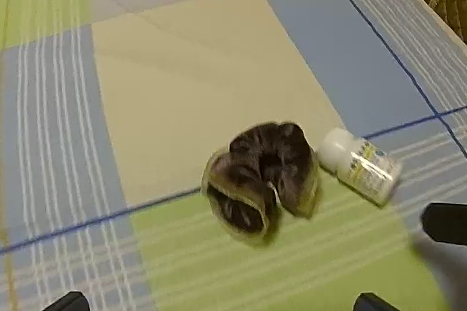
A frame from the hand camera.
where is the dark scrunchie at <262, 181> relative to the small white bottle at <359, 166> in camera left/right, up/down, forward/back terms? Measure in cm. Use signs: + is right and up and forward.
[-5.6, -0.9, -1.9]
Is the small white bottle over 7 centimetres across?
No.
